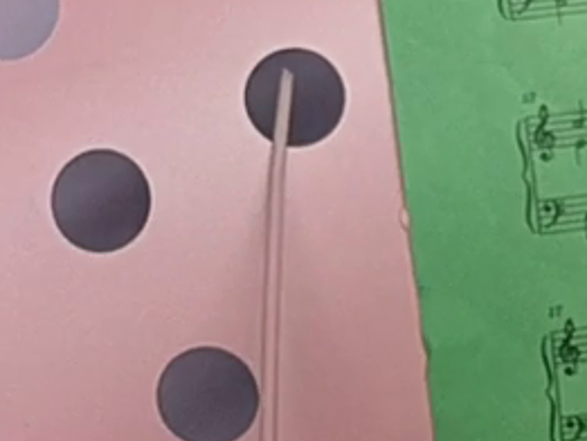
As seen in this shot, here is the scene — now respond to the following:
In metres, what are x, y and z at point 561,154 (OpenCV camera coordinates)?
(0.052, -0.013, 0.141)

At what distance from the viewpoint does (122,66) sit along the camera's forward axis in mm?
148

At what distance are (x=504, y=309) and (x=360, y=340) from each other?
29 millimetres

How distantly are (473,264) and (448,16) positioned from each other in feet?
0.163

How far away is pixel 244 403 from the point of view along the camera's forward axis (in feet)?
0.481

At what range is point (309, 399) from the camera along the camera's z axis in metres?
0.147

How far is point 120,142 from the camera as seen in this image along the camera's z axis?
14.8 centimetres

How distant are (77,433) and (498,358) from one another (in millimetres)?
84

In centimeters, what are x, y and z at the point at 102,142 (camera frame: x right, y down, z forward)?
(-3.8, -1.5, 14.7)

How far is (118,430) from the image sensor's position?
0.474ft

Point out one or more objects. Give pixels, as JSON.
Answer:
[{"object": "thin wire", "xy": [273, 325]}]

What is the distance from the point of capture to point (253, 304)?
147mm

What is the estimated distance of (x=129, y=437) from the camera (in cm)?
14.5

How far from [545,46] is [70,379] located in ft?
0.371

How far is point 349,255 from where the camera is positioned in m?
0.149
